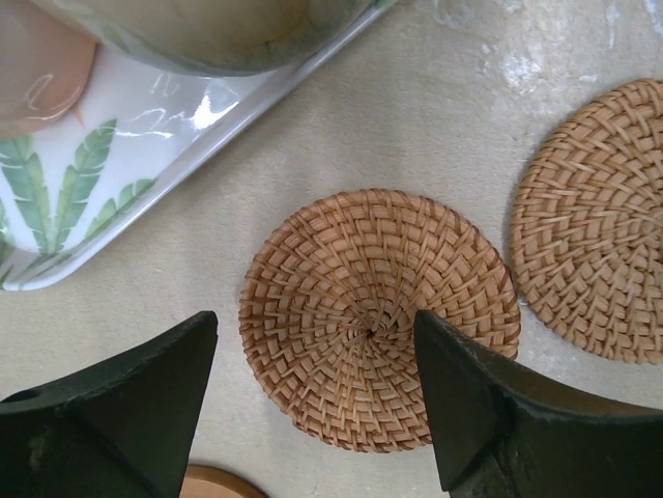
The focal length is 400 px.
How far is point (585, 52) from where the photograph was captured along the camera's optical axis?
5.14 inches

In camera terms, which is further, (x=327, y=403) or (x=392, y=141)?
(x=327, y=403)

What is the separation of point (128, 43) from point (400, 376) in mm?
137

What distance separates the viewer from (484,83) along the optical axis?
0.447 ft

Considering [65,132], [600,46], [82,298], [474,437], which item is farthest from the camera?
[82,298]

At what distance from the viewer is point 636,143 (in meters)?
0.13

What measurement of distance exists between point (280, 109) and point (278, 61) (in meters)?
0.05

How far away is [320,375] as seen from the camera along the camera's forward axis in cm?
16.2

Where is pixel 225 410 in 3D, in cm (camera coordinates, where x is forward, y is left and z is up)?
(17.6, 4.9, -6.9)

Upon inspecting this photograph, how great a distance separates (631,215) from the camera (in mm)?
135

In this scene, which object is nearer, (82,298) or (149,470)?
(149,470)

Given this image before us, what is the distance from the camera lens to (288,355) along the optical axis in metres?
0.16

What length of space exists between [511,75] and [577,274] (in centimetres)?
7.2

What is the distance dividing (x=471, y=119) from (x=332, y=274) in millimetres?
74

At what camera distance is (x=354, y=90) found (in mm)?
142

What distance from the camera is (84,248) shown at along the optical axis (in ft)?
0.50

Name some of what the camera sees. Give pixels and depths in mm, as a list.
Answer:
- tray (62, 197): 160 mm
- woven coaster (378, 311): 153 mm

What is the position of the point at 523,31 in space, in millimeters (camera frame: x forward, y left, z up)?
(132, -62, 73)
